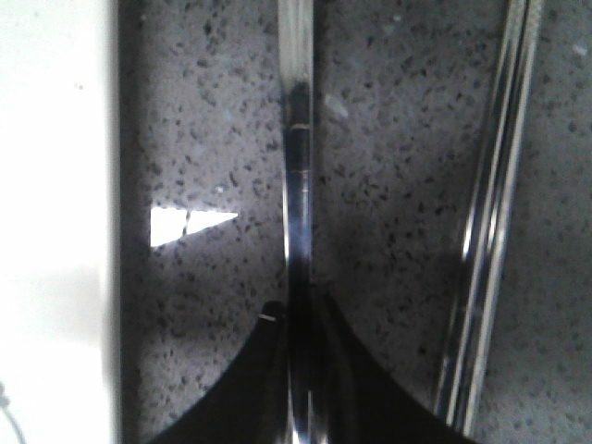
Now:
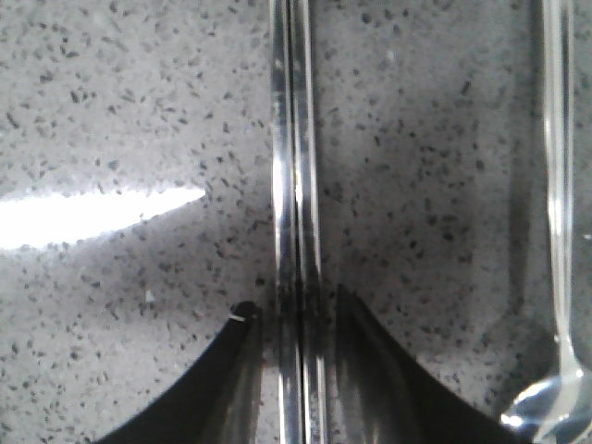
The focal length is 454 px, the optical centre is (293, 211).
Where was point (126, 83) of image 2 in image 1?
[340, 158]
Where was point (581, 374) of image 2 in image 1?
out of view
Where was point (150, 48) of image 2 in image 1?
[368, 130]
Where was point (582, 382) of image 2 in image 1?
out of view
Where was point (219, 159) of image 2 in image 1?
[409, 235]
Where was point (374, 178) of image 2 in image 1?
[551, 272]
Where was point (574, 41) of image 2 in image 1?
out of view
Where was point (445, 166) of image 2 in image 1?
out of view
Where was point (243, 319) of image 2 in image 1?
on the gripper
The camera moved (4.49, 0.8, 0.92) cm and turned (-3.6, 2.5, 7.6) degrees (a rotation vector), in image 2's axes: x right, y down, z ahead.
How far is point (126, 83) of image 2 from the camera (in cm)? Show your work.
In image 1: (340, 158)
Lens distortion: small
Without the rotation = (340, 158) rotated by (3.6, -2.5, -7.6) degrees = (311, 125)
Parallax in x = 311 - 126 = 185 px
Pixels from centre = 311 - 293 = 18 px
Depth = (focal length * move right - pixels from centre * move ahead) / parallax = (454 * 4.49 - 18 * 0.92) / 185 = (2038.46 - 16.56) / 185 = 2021.9 / 185 = 10.9 cm
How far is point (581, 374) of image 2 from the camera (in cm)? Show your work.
In image 1: out of view, so can't triangulate
Estimated depth ≈ 14.0 cm
